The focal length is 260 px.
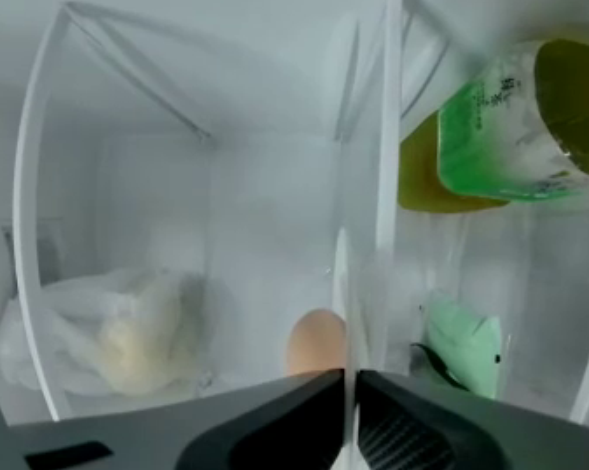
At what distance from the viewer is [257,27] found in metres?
0.156

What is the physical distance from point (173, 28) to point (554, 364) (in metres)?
0.579

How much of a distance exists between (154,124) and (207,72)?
0.183 meters

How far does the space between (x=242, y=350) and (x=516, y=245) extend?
18.83 inches

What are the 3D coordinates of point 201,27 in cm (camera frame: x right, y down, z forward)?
(-6.9, -14.0, 15.7)

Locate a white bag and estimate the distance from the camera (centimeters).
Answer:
(123, 339), 25.1 centimeters

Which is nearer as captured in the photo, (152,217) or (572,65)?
(572,65)

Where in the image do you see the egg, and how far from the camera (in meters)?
(313, 343), 0.148 meters

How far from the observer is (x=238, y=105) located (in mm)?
286

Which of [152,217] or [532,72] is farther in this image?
[152,217]

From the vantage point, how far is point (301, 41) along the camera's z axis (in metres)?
0.167

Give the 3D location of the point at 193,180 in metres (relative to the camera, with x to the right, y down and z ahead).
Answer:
(-0.154, -0.081, 0.402)

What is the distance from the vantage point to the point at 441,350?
29.0cm

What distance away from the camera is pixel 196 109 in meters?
0.296

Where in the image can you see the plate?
(343, 301)

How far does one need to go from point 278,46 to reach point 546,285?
1.515ft

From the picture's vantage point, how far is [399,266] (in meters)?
0.370

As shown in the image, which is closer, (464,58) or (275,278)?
(464,58)

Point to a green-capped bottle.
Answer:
(551, 119)

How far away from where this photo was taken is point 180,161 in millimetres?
400

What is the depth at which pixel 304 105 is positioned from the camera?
0.902 feet
